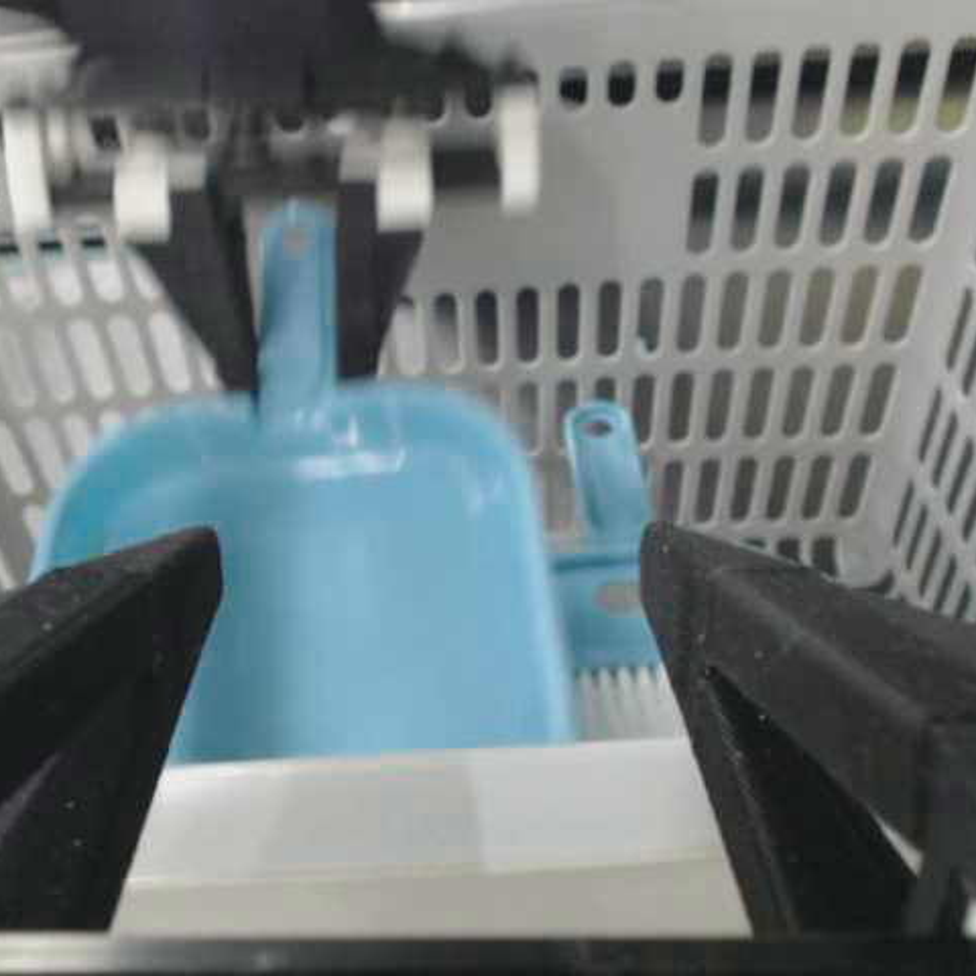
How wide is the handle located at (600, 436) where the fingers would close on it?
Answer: Around 22 millimetres.
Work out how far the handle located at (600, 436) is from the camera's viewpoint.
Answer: Around 443 millimetres.
